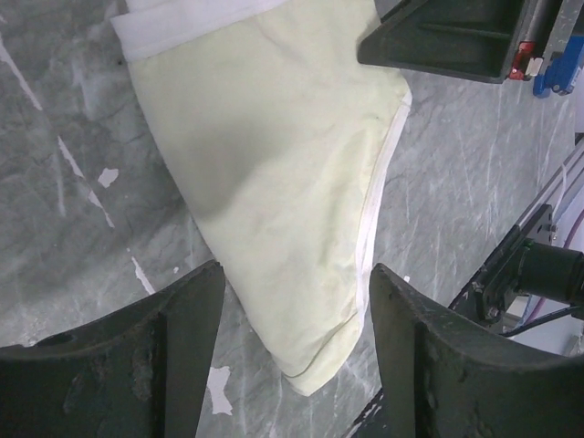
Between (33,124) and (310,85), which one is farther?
(310,85)

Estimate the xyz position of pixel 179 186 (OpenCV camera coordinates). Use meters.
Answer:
(-0.053, -0.015, 0.190)

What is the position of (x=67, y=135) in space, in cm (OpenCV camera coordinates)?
(-8.7, -3.3, 15.8)

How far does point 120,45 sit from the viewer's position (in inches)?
6.45

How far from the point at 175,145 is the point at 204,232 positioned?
0.045 m

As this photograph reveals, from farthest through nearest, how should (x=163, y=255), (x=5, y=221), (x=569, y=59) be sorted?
(x=569, y=59)
(x=163, y=255)
(x=5, y=221)

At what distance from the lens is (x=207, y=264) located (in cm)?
13.7

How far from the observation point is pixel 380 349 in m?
0.120

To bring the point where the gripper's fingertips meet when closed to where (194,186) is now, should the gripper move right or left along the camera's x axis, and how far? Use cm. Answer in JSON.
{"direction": "left", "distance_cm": 4.8}

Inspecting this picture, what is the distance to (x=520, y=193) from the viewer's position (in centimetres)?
45.6

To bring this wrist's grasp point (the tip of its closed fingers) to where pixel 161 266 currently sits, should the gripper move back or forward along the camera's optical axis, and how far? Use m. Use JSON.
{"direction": "forward", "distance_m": 0.042}

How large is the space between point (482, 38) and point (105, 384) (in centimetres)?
23.1

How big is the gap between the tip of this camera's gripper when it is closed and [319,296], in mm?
109

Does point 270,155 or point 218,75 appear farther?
point 270,155

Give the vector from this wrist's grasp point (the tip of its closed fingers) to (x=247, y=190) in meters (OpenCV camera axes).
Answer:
(-0.025, -0.034, 0.064)

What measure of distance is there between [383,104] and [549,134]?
0.358 m

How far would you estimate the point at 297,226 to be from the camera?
238 mm

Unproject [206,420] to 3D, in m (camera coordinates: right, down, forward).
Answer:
(-0.048, 0.113, 0.222)

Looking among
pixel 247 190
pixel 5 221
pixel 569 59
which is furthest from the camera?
pixel 569 59

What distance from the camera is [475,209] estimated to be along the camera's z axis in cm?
38.9

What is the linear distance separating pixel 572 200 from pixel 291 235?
0.563 m

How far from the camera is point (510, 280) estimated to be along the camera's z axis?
0.448m

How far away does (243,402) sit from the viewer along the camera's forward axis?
0.778 ft

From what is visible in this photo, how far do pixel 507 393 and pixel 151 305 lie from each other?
0.081m

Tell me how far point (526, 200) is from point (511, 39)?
0.335 meters

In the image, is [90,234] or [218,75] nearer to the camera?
[90,234]

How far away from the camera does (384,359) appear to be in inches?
4.58
